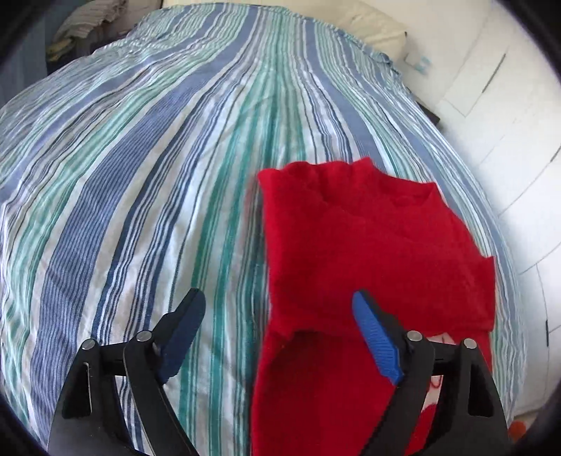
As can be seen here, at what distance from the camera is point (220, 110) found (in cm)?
25.8

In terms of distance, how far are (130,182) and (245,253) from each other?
5.01 inches

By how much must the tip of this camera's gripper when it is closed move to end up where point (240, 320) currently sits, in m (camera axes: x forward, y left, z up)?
(0.004, 0.025, -0.024)

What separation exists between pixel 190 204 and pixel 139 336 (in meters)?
0.126

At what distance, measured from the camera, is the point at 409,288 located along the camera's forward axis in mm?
166

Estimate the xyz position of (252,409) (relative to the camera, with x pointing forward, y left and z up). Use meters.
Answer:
(0.102, 0.016, -0.111)

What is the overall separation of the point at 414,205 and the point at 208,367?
11.56 inches

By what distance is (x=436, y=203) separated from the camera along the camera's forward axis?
0.257m

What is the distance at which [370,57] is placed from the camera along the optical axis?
840mm

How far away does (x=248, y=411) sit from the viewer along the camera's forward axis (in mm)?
102

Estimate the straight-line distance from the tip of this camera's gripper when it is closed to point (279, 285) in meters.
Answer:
0.011

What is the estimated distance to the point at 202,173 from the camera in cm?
19.0

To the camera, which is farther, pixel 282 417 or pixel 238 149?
pixel 238 149

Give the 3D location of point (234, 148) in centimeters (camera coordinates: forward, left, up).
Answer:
(21.8, 4.6, 9.2)

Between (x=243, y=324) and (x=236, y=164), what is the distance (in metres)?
0.148

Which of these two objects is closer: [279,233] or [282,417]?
[282,417]

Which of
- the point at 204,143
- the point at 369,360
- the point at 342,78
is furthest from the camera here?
the point at 342,78

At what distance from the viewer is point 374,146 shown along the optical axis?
30.9cm

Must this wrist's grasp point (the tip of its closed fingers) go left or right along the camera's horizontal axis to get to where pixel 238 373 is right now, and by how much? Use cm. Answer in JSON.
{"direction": "left", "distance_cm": 2.5}

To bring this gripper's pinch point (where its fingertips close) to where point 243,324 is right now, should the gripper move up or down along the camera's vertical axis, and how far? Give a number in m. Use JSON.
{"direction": "down", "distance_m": 0.026}

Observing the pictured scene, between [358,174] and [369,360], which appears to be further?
[358,174]

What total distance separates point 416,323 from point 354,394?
3.33 inches

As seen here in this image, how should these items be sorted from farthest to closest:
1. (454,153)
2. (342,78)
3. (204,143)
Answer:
(342,78)
(454,153)
(204,143)

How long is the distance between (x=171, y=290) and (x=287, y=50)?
93.9cm

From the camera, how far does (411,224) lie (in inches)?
9.01

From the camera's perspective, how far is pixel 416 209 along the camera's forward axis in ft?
0.802

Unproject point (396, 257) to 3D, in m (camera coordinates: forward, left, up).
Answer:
(0.179, -0.110, -0.023)
